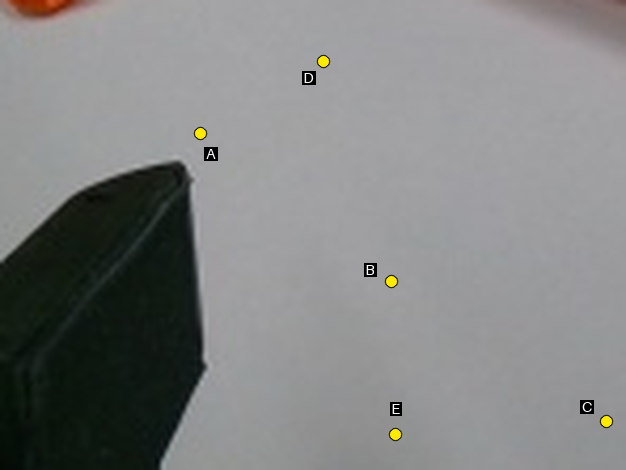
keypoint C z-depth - 18.0 cm.
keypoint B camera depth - 20.6 cm.
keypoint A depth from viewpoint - 24.1 cm.
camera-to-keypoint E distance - 18.4 cm.
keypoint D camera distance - 25.4 cm.
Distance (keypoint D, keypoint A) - 4.0 cm.
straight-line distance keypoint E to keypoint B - 3.6 cm.
